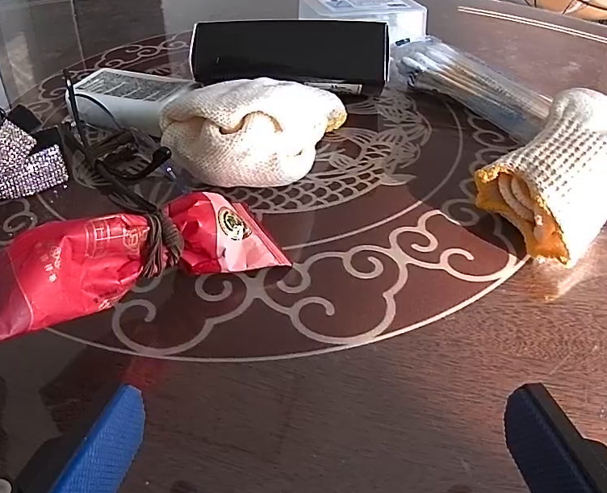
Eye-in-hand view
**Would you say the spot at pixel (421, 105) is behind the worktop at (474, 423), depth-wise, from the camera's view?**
yes

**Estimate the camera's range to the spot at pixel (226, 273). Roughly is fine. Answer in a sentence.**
The estimated depth of the spot at pixel (226, 273) from the camera is 19 cm.

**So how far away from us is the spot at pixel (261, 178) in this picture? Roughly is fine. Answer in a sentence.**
The distance between the camera and the spot at pixel (261, 178) comes out to 20 cm.

